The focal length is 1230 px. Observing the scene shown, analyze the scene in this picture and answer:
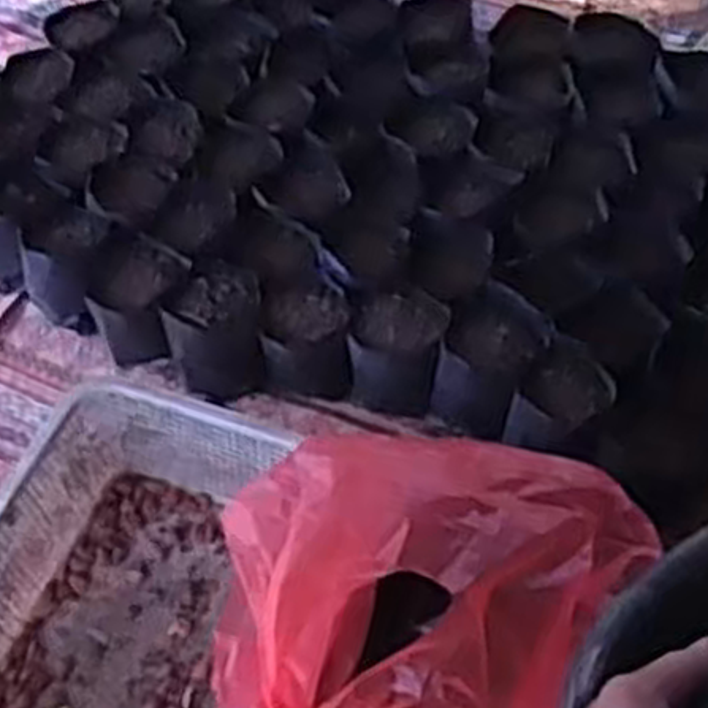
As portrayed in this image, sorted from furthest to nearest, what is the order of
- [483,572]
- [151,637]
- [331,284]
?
[331,284]
[151,637]
[483,572]

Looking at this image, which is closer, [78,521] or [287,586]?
[287,586]

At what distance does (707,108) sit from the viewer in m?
0.91

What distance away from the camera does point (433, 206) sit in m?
0.86

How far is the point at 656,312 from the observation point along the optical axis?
80.1cm

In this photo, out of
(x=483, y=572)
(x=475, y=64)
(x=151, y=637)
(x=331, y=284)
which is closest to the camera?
(x=483, y=572)

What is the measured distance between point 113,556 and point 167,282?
0.628ft

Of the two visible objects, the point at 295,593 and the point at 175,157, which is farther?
the point at 175,157

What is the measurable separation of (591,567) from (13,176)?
20.58 inches

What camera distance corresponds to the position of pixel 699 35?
8.357 feet

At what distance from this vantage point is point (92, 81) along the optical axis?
3.147 ft

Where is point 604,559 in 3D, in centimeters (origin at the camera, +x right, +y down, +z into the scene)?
(12.8, 10.6, 62.6)

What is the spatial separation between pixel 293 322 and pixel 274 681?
0.32 m

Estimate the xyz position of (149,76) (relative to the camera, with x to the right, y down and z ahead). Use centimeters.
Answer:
(-15.8, -21.3, 96.0)

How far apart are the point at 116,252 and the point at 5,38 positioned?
34.8 centimetres

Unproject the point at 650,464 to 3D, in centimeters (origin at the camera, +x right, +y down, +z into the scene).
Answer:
(17.9, 6.7, 74.4)

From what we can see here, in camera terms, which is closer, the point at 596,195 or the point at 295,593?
the point at 295,593

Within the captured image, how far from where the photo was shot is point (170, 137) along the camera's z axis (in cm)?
92.1

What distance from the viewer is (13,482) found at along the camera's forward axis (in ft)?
2.38

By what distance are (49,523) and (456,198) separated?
0.35 metres

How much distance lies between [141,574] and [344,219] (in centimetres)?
28.2

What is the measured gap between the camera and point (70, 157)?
91.4 cm

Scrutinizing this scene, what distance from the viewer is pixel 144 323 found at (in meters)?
0.83
